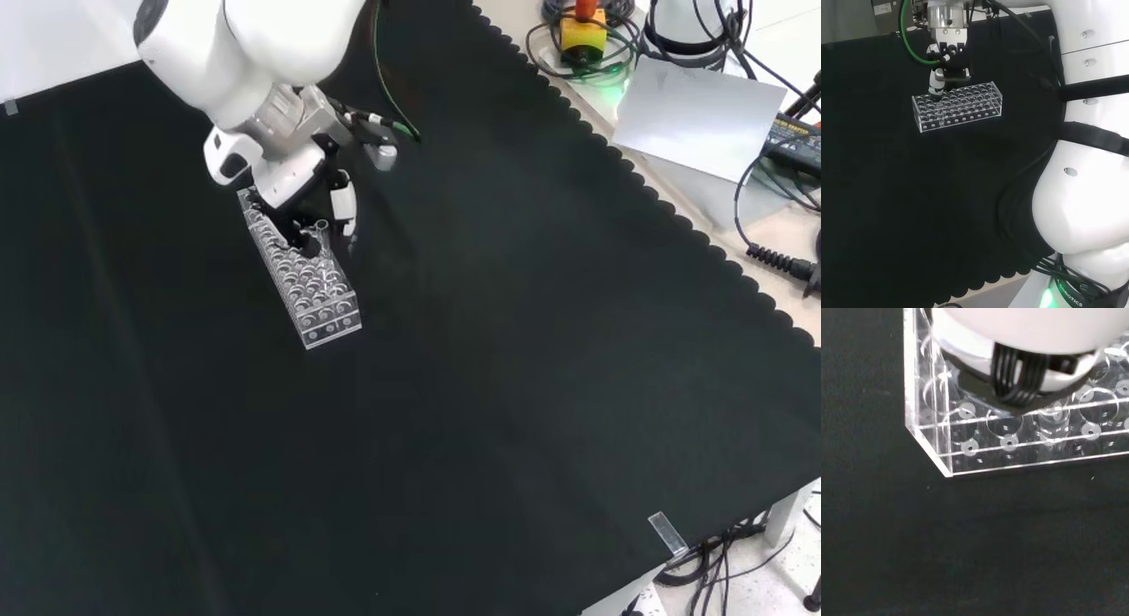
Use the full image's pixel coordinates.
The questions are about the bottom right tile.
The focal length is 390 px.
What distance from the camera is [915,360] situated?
18.7cm

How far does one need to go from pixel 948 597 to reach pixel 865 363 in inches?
6.76

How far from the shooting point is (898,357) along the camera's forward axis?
11.07 inches

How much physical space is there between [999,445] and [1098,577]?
3.75 inches

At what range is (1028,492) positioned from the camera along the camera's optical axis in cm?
23.4

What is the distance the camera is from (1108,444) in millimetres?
235

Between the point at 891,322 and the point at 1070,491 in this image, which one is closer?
the point at 1070,491

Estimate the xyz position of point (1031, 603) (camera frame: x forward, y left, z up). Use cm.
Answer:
(21.3, -3.1, -7.7)

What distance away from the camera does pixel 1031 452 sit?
0.241m

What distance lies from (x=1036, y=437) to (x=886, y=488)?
9.9 cm

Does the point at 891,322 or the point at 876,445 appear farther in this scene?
the point at 891,322

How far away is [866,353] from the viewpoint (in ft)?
0.940

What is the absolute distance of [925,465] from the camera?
25.0 centimetres

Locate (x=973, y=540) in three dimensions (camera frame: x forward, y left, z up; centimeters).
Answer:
(22.9, 0.1, -4.6)

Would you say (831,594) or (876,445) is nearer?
(831,594)

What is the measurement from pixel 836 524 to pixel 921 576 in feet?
0.211

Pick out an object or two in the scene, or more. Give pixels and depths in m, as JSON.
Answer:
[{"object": "rack", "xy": [965, 446], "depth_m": 0.247}]

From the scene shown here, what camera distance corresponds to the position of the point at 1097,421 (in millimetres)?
240
